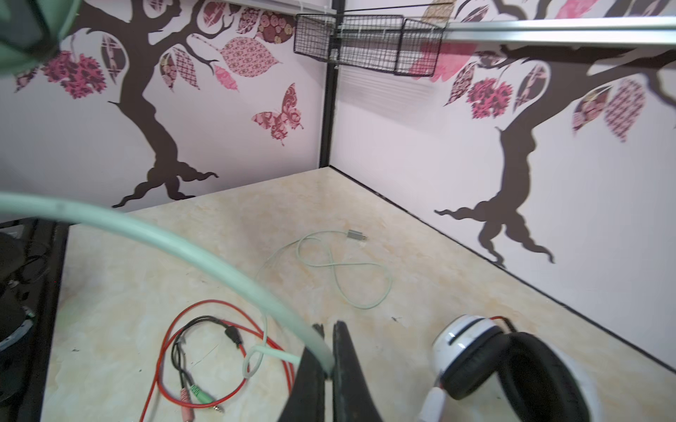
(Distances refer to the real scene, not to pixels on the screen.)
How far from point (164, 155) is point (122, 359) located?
462mm

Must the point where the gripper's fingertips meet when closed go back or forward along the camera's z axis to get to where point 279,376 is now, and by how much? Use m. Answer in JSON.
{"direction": "forward", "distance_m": 0.211}

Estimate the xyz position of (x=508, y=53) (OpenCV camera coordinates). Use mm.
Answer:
(357, -270, 467)

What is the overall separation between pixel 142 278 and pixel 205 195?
272 millimetres

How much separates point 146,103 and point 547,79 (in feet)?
2.736

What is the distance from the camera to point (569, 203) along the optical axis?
17.82 inches

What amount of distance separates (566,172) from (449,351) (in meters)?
0.411

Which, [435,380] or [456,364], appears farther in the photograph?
[435,380]

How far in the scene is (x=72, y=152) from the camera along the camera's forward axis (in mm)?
508

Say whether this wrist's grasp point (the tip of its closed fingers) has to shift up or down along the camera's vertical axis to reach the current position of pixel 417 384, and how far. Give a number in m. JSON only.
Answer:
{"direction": "down", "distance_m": 0.178}

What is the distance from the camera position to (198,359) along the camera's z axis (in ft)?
1.022

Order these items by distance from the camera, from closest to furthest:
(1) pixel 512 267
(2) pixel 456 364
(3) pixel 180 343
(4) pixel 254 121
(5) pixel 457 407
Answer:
1. (2) pixel 456 364
2. (5) pixel 457 407
3. (3) pixel 180 343
4. (1) pixel 512 267
5. (4) pixel 254 121

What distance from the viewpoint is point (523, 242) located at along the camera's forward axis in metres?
0.519

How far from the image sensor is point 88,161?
0.530 m

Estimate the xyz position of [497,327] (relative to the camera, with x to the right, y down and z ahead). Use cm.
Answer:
(20.5, 14.4, 28.6)

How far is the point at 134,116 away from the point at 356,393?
2.306ft

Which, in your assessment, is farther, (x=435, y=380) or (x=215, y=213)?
(x=215, y=213)

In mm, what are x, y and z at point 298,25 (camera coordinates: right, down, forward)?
(-82, -460, 668)

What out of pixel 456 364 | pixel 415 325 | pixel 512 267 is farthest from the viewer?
pixel 512 267

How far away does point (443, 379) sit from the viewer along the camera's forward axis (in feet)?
0.911

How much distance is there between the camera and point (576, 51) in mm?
401

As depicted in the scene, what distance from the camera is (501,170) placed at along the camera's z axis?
1.722 feet

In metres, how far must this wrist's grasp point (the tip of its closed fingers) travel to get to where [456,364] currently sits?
0.258

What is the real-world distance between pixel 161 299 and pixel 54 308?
0.464ft

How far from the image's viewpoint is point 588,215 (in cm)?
43.7

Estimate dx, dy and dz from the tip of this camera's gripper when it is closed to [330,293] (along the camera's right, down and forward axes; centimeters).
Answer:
(0.6, 10.4, 32.6)
